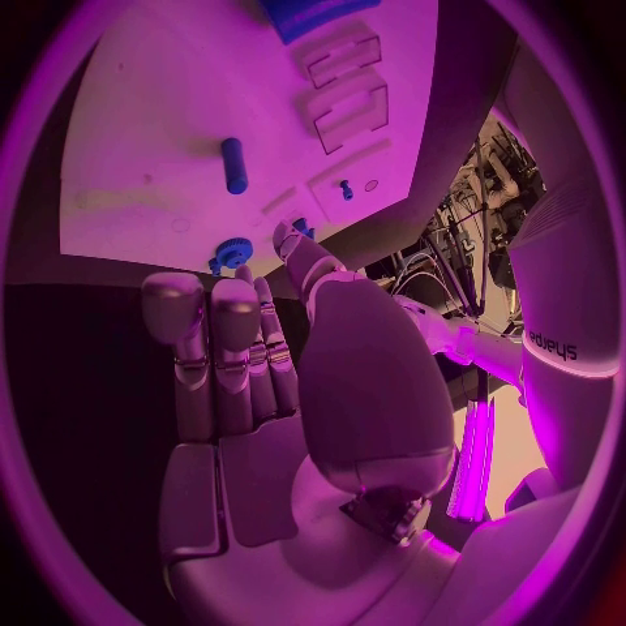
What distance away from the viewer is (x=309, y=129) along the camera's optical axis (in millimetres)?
128

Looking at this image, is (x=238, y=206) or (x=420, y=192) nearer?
(x=238, y=206)

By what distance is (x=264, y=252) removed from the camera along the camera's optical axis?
0.32 metres

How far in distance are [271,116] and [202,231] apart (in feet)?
0.48

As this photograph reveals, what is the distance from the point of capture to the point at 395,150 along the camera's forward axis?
170mm

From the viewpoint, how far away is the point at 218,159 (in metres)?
0.12

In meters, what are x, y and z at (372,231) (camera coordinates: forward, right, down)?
(0.410, 0.162, -0.164)

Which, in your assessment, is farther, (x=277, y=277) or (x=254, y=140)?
(x=277, y=277)

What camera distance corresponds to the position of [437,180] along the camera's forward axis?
0.831 feet

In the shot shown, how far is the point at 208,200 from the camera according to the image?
15.6 centimetres

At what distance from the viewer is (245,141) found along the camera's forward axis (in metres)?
0.12

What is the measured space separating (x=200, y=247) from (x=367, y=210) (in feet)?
0.93

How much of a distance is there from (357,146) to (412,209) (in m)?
0.27

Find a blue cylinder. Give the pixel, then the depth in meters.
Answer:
(235, 164), 0.103 meters

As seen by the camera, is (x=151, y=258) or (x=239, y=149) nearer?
(x=239, y=149)

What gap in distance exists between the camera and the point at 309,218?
264 mm

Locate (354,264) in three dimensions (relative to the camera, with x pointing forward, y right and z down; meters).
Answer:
(0.641, 0.173, -0.146)

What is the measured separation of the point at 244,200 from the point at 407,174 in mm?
245
